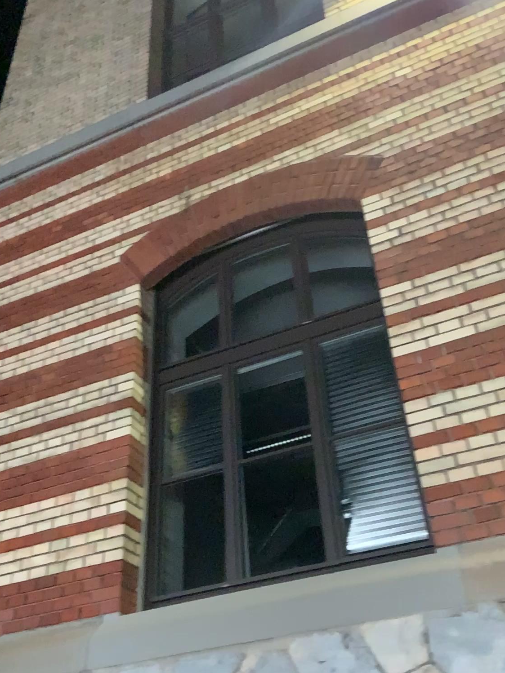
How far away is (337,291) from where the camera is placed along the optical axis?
15.4 ft

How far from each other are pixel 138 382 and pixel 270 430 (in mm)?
963

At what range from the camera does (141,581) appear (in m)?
4.52

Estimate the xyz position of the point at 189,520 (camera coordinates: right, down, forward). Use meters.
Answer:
(-0.40, 1.16, 4.48)

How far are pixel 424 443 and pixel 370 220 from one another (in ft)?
5.39

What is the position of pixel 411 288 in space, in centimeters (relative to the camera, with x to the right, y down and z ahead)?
(91, -27, 410)

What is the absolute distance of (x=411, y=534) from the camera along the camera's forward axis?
358 centimetres

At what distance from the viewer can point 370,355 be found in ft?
14.2

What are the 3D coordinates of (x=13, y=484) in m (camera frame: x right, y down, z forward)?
(-1.54, 0.95, 4.60)

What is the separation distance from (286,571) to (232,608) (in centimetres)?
53

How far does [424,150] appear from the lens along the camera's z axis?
470 cm

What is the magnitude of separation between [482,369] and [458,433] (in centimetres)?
37

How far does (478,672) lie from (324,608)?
0.70m

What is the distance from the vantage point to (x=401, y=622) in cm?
299

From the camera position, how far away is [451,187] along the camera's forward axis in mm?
4403

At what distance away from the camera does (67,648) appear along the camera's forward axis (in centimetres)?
362

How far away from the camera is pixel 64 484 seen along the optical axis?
14.4 feet

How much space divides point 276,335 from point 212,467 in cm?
96
